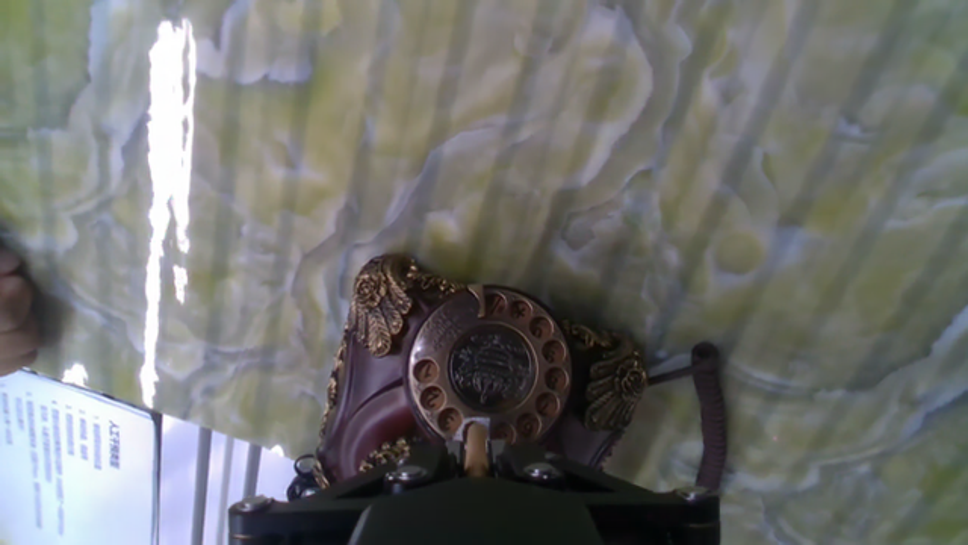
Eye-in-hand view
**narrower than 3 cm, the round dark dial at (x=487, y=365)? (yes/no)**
No.

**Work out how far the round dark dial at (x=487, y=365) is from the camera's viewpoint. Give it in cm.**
34.4 cm.

